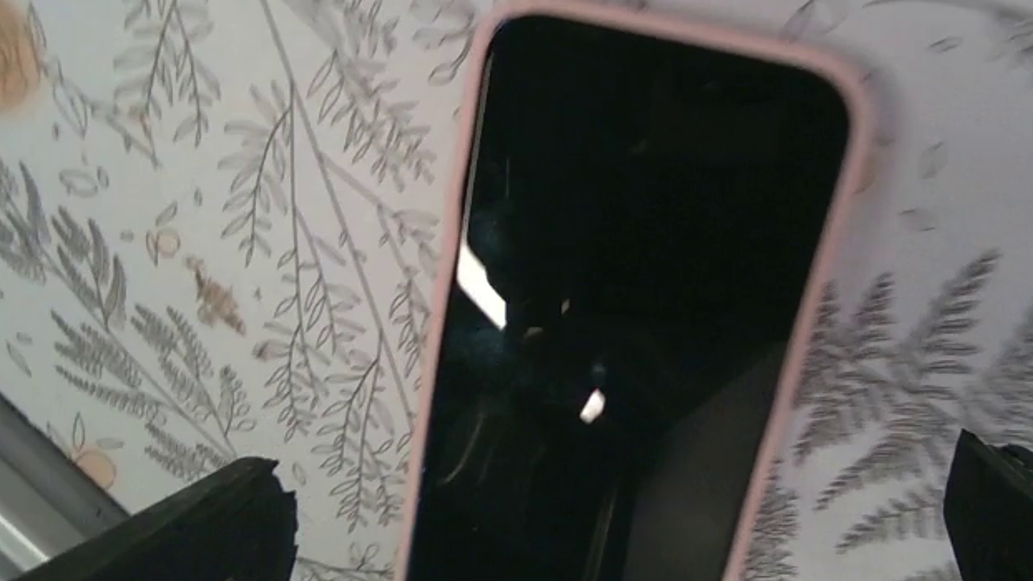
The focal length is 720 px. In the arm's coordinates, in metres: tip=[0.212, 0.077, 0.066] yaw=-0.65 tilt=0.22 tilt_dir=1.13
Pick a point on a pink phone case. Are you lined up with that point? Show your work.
Pink phone case: at (648, 24)
Where the gripper would land: (650, 333)
Offset right in the image ≈ 0.001 m
Offset up in the image ≈ 0.063 m
Image right, in the arm's axes = (cos(yaw), sin(yaw)) = (cos(-0.65), sin(-0.65)) = (0.796, -0.605)
Image up, in the arm's axes = (-sin(yaw), cos(yaw)) = (0.605, 0.796)
Move = offset right × image right + offset up × image up = 0.001 × (0.796, -0.605) + 0.063 × (0.605, 0.796) = (0.039, 0.050) m
Goal = tip + move = (0.212, 0.077) + (0.039, 0.050) = (0.251, 0.127) m
Length of the move = √(0.039² + 0.050²) = 0.063 m
Lined up (within 0.02 m)? 0.063 ≥ 0.02, so no
